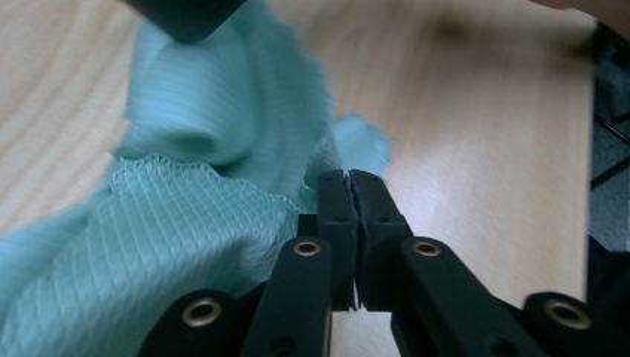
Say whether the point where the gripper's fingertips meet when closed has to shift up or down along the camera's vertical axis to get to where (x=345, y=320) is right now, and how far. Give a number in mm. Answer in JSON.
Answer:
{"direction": "down", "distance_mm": 44}

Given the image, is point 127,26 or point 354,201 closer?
point 354,201

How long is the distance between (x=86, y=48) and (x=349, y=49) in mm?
121

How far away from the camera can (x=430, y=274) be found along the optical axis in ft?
0.206

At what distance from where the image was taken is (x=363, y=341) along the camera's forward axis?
0.378ft

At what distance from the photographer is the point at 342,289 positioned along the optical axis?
0.251 feet

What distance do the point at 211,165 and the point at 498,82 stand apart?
0.157 meters

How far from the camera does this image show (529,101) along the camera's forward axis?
172 millimetres

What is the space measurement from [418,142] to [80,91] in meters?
0.148

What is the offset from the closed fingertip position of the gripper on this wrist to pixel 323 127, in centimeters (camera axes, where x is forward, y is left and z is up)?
(1.3, 0.6, 2.8)

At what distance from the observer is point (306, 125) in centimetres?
12.9

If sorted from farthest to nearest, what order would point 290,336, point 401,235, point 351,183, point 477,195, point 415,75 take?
point 415,75
point 477,195
point 351,183
point 401,235
point 290,336

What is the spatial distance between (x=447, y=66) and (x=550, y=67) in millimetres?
67

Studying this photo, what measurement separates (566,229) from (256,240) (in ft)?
0.472

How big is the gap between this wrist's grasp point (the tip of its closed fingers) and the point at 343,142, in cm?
2.7

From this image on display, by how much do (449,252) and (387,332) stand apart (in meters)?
0.063

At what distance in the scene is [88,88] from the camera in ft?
0.438

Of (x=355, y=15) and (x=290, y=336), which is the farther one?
(x=355, y=15)

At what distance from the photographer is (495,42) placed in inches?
7.30

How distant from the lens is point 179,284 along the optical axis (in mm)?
77

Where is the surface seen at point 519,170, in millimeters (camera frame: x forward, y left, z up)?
(155, -98, 4)

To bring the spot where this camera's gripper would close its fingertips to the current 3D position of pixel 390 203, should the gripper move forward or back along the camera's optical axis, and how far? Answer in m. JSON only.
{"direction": "back", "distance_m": 0.028}

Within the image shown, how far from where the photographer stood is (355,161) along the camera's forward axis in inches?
5.02

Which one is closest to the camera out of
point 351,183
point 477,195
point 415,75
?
point 351,183

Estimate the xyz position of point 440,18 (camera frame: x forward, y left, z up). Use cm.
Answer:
(18.5, -7.2, 9.3)

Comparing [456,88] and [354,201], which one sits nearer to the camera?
[354,201]

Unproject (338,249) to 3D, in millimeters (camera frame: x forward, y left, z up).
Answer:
(78, -5, -17)
